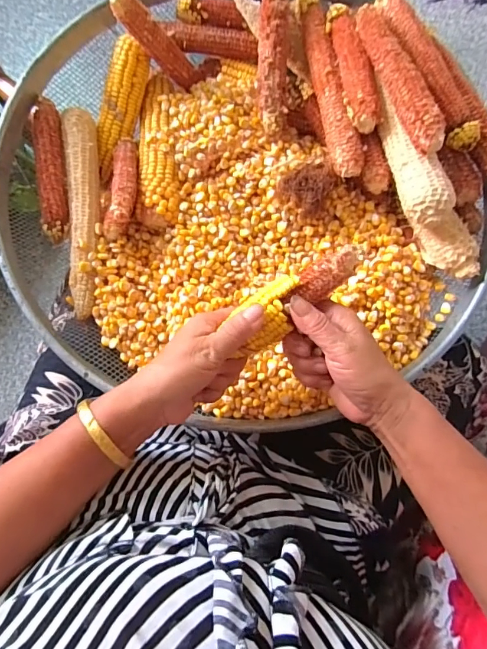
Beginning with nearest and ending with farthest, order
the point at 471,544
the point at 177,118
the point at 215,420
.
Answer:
the point at 471,544 → the point at 215,420 → the point at 177,118

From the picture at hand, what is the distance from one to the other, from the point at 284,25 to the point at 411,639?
2.031 ft

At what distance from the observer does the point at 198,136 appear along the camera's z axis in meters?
0.46

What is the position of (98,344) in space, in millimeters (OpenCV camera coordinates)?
(-146, 19, 412)

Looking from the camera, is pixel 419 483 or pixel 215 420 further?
pixel 215 420

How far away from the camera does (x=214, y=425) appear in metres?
0.40

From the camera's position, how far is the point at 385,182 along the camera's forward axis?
1.374 ft

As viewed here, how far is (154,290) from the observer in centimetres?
43.8

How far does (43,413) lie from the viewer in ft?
1.31

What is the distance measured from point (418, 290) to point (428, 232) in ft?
0.19

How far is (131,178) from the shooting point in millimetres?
436

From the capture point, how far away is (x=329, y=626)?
23.8 cm

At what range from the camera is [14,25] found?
38.56 inches

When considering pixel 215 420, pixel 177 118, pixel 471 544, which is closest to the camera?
pixel 471 544

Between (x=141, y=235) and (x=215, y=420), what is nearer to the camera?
(x=215, y=420)

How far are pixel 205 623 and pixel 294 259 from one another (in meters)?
0.33

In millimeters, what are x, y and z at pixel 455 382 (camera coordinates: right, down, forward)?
(228, 61, 459)

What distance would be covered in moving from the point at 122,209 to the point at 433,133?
0.30m

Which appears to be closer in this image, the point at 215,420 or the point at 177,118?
the point at 215,420

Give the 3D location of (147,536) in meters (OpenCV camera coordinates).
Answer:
(-0.067, 0.145, 0.290)

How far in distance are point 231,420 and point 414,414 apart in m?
0.17

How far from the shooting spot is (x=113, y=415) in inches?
11.71

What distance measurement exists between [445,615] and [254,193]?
17.46 inches
